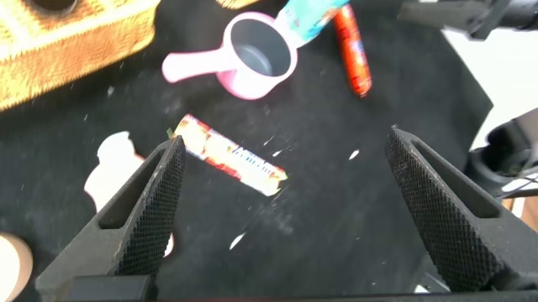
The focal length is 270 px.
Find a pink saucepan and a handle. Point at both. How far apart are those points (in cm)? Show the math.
Pink saucepan: pixel (261, 66), depth ≈ 35.9 cm
Handle: pixel (183, 65), depth ≈ 24.8 cm
Offset in the image plane ≈ 7.7 cm
Depth offset = 35.9 - 24.8 = 11.1 cm
Total distance = sqrt(offset in the image plane^2 + depth offset^2) = sqrt(7.7^2 + 11.1^2) = 13.5 cm
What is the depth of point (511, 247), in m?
0.067
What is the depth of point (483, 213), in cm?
7.9
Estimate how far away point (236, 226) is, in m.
0.286
